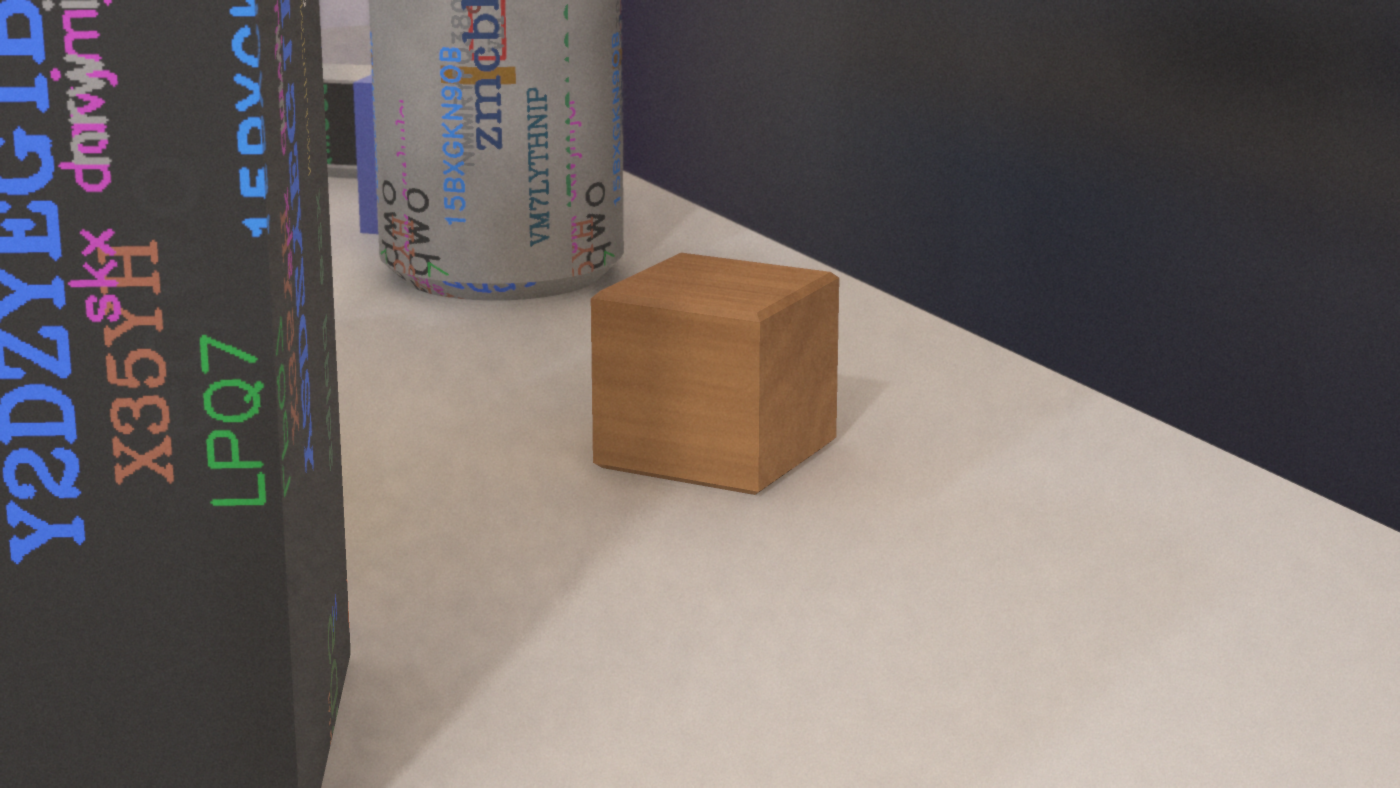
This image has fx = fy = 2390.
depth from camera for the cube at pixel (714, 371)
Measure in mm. 458 mm
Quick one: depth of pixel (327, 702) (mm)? 354 mm
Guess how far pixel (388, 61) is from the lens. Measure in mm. 584 mm
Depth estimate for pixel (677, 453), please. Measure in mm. 466 mm
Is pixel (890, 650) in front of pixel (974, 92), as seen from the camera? Yes
